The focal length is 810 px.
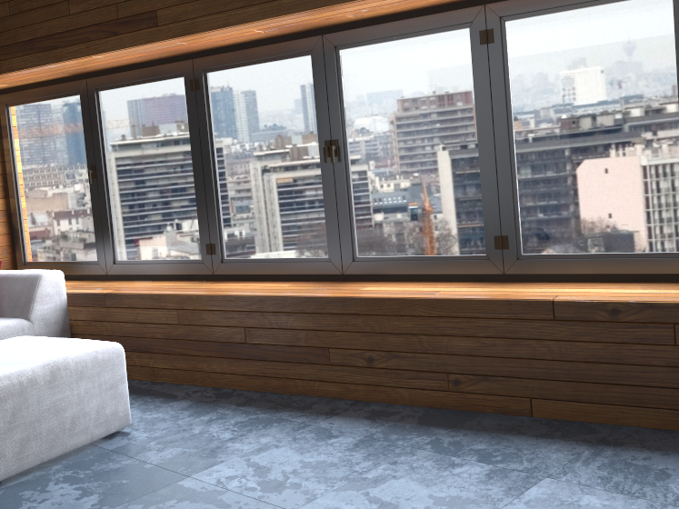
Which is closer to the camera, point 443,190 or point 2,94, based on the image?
point 443,190

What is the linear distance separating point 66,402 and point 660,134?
290 cm

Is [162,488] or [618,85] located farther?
[618,85]

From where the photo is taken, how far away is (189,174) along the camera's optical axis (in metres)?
5.10

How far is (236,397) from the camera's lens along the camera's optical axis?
14.3 ft

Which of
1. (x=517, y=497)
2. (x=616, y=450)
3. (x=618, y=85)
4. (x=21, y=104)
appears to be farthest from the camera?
(x=21, y=104)

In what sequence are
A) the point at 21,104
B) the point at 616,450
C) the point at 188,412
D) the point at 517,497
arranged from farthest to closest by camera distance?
1. the point at 21,104
2. the point at 188,412
3. the point at 616,450
4. the point at 517,497

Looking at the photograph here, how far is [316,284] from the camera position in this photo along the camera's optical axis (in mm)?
4577

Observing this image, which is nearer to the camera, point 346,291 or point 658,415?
point 658,415

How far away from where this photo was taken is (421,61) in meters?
4.16

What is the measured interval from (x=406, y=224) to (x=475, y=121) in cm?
68

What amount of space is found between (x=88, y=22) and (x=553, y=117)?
2.76 meters

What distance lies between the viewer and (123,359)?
389cm

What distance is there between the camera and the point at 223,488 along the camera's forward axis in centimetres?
312

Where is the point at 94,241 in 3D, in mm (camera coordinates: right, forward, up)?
(-1713, 5651, 94)

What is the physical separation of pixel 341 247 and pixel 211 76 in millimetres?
1361

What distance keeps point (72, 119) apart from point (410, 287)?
2880mm

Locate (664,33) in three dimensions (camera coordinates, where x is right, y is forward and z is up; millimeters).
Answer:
(1443, 3527, 984)

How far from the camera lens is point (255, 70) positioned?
472cm

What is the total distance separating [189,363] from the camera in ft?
15.3

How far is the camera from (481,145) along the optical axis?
159 inches

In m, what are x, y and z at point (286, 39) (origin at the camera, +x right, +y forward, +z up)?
(-0.30, 4.56, 1.23)

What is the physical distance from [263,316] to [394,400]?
33.7 inches
